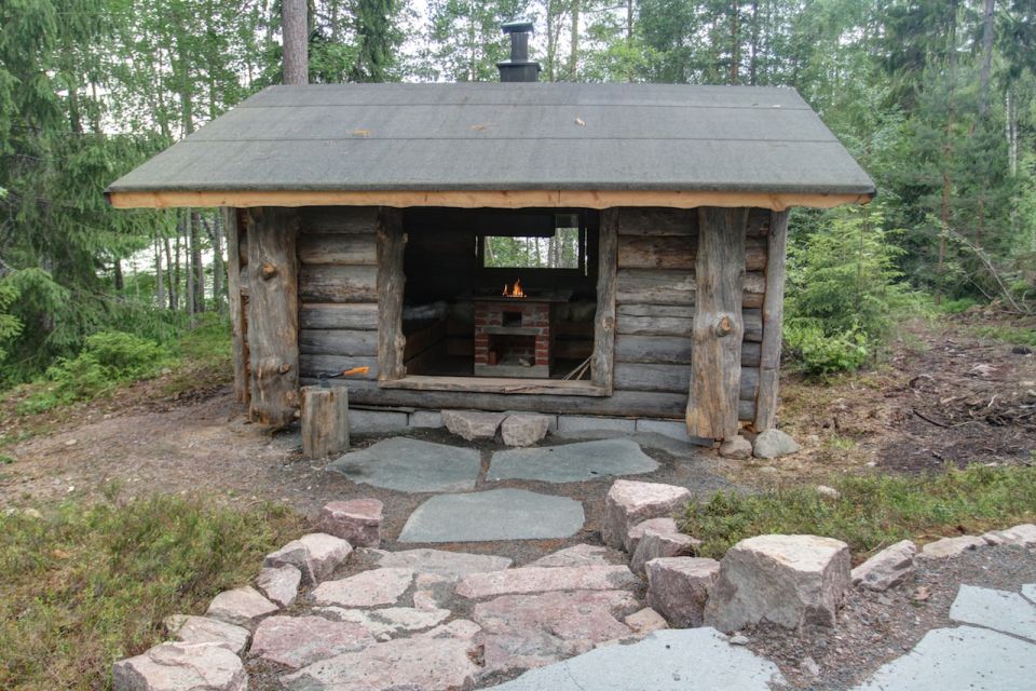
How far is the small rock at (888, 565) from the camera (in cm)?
331.1
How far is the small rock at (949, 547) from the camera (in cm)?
363.1
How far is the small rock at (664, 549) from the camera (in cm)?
407.8
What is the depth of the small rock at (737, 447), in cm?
698.4
